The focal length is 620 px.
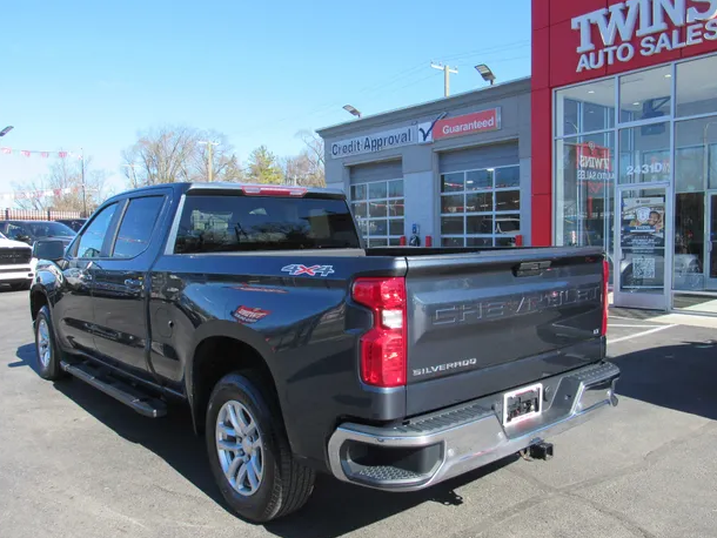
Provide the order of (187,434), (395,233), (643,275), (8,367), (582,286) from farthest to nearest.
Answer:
(395,233) → (643,275) → (8,367) → (187,434) → (582,286)

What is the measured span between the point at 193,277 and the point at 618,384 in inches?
184

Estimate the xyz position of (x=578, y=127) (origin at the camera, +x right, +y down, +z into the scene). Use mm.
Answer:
(4662, -2996, 13203)

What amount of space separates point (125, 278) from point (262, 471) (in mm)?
2118

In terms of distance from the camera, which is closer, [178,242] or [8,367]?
[178,242]

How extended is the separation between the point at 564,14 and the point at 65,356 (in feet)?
37.3

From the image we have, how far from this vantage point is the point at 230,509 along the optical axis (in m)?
3.66

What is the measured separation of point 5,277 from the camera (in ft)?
52.7

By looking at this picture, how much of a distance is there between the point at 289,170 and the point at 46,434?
7484 cm

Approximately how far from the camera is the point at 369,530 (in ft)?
11.2

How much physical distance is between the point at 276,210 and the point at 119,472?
227 centimetres

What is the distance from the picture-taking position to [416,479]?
2.75m

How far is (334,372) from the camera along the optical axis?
285 cm

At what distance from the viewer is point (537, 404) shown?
3.43 meters

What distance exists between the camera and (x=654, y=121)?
1183cm

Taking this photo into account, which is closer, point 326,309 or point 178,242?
point 326,309

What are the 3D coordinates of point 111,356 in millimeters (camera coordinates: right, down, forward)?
(-2075, 734, 5144)

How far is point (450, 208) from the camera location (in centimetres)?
1961

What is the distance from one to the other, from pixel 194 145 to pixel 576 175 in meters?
52.5

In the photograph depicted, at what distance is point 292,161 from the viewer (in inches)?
3135

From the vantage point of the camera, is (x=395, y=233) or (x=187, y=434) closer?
(x=187, y=434)

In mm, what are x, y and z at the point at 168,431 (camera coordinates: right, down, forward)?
(-1589, 1362, 5128)

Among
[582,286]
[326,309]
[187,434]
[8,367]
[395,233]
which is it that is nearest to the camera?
[326,309]
